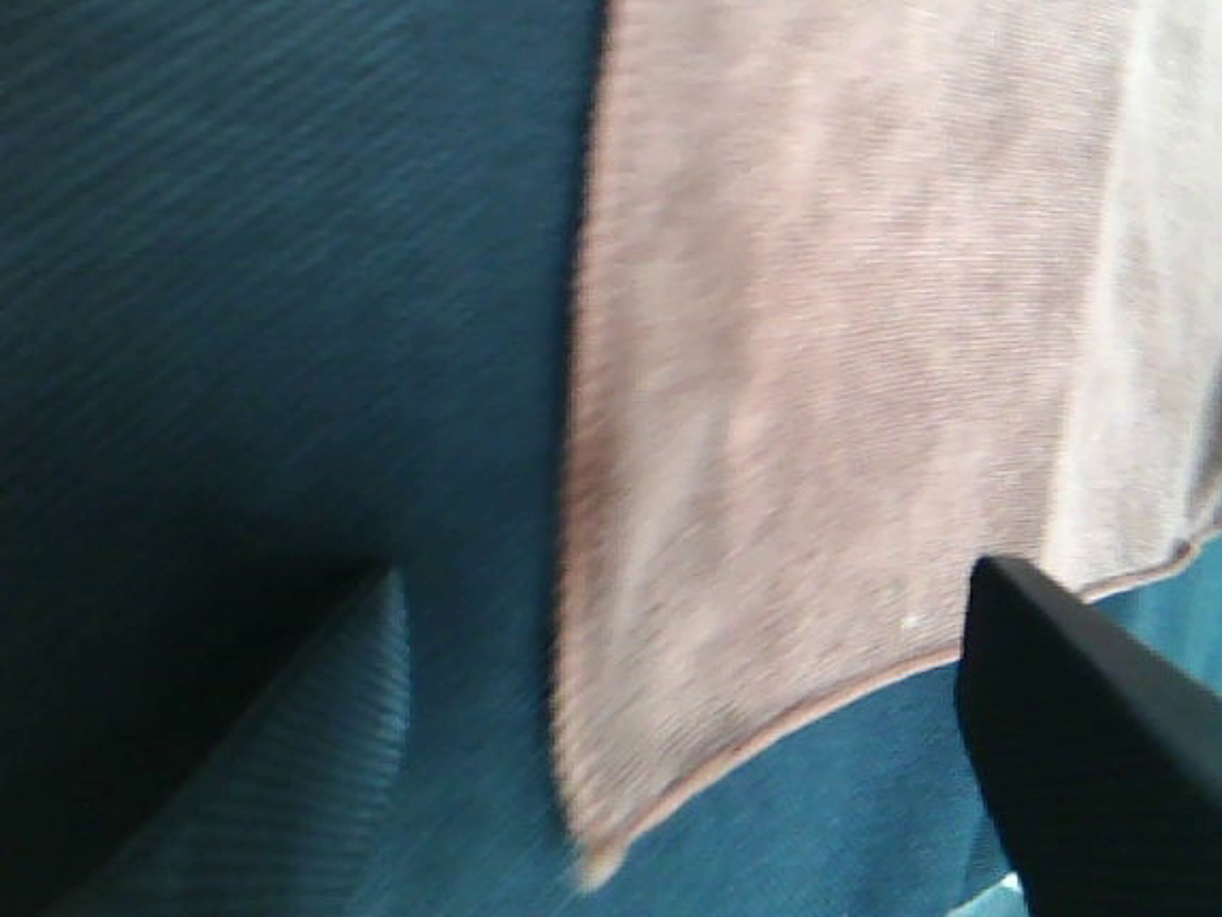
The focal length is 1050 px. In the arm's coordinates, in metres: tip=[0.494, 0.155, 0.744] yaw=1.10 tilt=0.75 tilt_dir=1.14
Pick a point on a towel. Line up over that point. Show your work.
Towel: pixel (898, 320)
Spot straight below the gripper: (568, 567)
Offset right in the picture: about 0.078 m
Offset up in the picture: about 0.016 m
Picture right, in the arm's axes = (cos(yaw), sin(yaw)) = (cos(1.10), sin(1.10)) = (0.454, 0.891)
Picture up, in the arm's axes = (-sin(yaw), cos(yaw)) = (-0.891, 0.454)
Move = offset right * picture right + offset up * picture up = 0.078 * (0.454, 0.891) + 0.016 * (-0.891, 0.454) = (0.021, 0.077) m
New position = tip + move = (0.494, 0.155) + (0.021, 0.077) = (0.515, 0.232) m
Length of the move = sqrt(0.021^2 + 0.077^2) = 0.080 m
Lined up before the move (within 0.02 m)? 0.080 >= 0.02, so no
